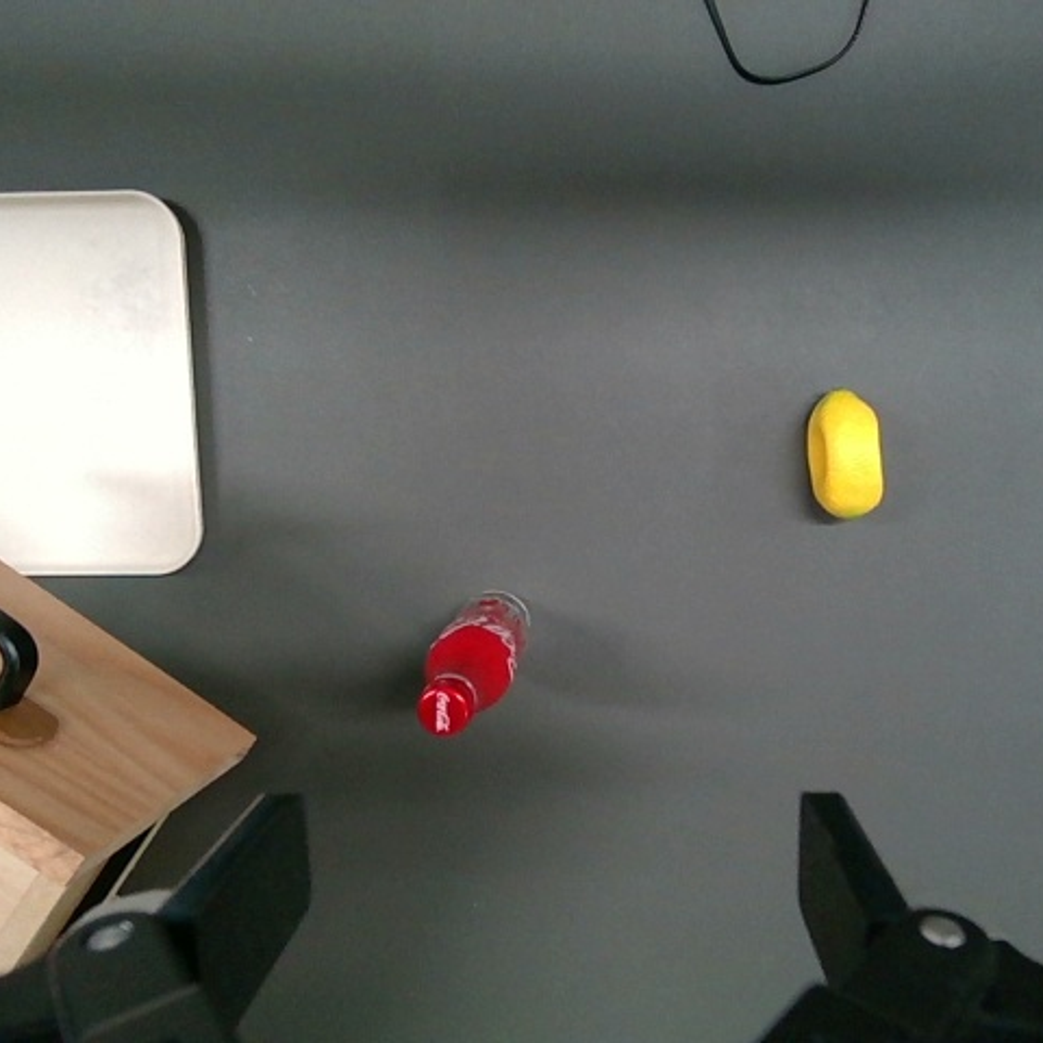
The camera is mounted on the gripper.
Query: If a vertical line is drawn on the image halfway between the red bottle at 472,663 and the lemon, is the red bottle at 472,663 to its right or left?
Result: left
Query: Looking from the camera, where would a wedge on the lemon stop it from drifting sideways into the handle, right or left?
Result: left
Query: If the camera's view of one object were obstructed by the other after lining them up, which would be doing the obstructing, the lemon or the handle?
Result: the handle
Query: If the items were listed from top to bottom as they appear in the image, would the lemon come after the handle?
Result: no
Query: Mirror this picture across its vertical midline: is the handle now left or right of centre?
Result: right
Query: If pixel rows were numbered from the bottom of the photo upward, which of the red bottle at 472,663 or the lemon would sit on a higher-numbered row?
Result: the lemon
